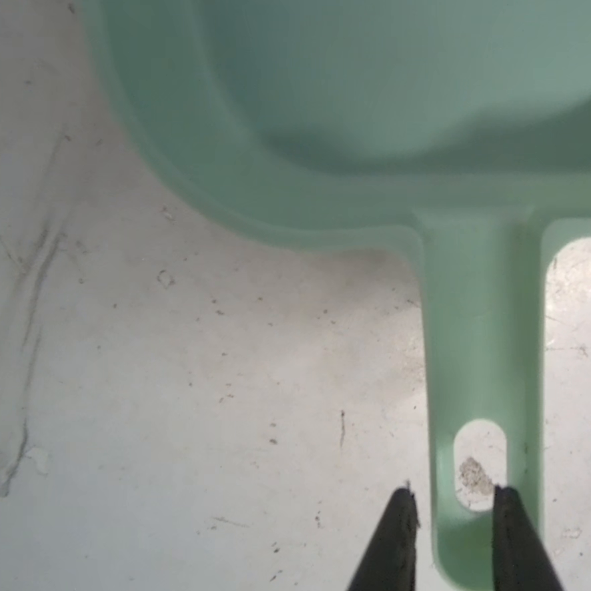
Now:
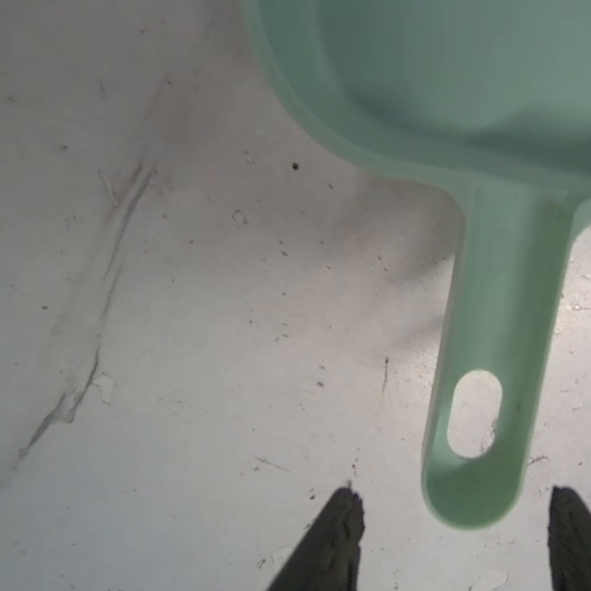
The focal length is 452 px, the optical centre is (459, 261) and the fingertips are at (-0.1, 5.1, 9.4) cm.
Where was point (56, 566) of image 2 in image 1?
out of view
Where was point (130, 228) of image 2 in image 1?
[43, 296]
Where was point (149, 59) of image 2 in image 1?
[40, 112]
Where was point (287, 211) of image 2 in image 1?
[218, 268]
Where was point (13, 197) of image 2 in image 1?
out of view
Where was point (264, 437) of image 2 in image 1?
[218, 496]
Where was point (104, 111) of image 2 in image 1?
out of view
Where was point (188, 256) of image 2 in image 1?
[113, 321]
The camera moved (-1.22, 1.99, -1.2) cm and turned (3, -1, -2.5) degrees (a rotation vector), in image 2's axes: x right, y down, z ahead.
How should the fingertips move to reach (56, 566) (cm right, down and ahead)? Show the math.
In image 1: out of view, so can't triangulate
Depth by eye: about 17.7 cm
Right of the camera: about -15.9 cm
Down from the camera: about 11.3 cm
Offset = (right, down, depth) - fingertips = (-15.9, 11.3, 17.7) - (-0.1, 5.1, 9.4) = (-15.8, 6.2, 8.3) cm
Between the fingers? no
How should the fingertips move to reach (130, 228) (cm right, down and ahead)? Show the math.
In image 1: (43, 296)
Lens distortion: small
With the camera's turn undone = (43, 296) rotated by (-3, 1, 2.5) degrees = (54, 301)
Shift in x = 54 - 130 = -76 px
Pixels from centre = 54 - 459 = -405 px
Depth = (focal length * move right - pixels from centre * move ahead) / shift = (452 * (-1.22) - (-405) * (-1.2)) / (-76) = (-551.44 - 486) / (-76) = -1037.44 / (-76) = 13.7 cm
Right of the camera = (x - centre x) * depth / focal length = (130 - 459) * 13.7 / 452 = -10.0 cm
Down from the camera = (y - centre y) * depth / focal length = (228 - 261) * 13.7 / 452 = -1.0 cm
Offset = (right, down, depth) - fingertips = (-10.0, -1.0, 13.7) - (-0.1, 5.1, 9.4) = (-9.9, -6.1, 4.3) cm
Between the fingers? no
